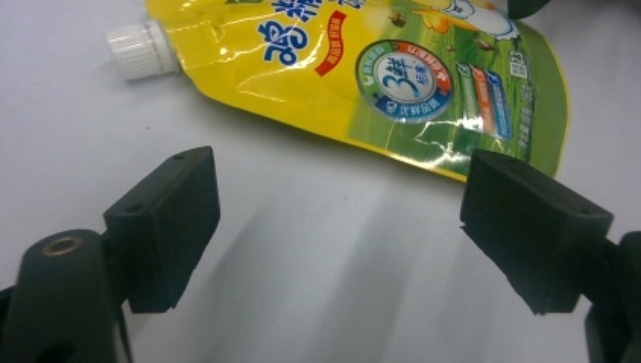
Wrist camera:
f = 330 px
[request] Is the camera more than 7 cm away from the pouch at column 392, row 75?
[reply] Yes.
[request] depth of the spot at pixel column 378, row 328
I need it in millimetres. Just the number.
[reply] 108
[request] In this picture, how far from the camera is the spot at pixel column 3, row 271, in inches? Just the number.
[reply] 3.9
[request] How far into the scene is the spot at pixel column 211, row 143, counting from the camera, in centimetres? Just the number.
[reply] 13.4
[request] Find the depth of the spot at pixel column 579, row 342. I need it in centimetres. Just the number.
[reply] 11.8
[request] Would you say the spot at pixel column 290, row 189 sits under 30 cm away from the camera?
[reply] Yes.
